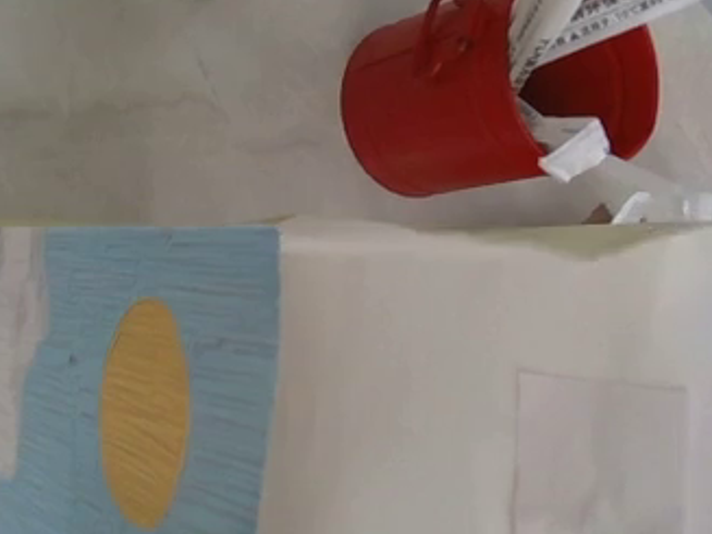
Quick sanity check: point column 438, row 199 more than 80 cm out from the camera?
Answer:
No.
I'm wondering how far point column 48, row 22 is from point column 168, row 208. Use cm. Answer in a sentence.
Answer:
Between point column 168, row 208 and point column 48, row 22, the distance is 9 cm.
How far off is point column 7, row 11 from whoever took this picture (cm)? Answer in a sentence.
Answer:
Measured from the camera, point column 7, row 11 is 33 cm away.
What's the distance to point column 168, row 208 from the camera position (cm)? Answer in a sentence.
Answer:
The estimated depth of point column 168, row 208 from the camera is 38 cm.
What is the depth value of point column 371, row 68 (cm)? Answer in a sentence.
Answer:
From the lens, point column 371, row 68 is about 41 cm away.
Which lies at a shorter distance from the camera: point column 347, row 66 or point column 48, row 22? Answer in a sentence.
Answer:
Between point column 347, row 66 and point column 48, row 22, the one that comes first in depth is point column 48, row 22.
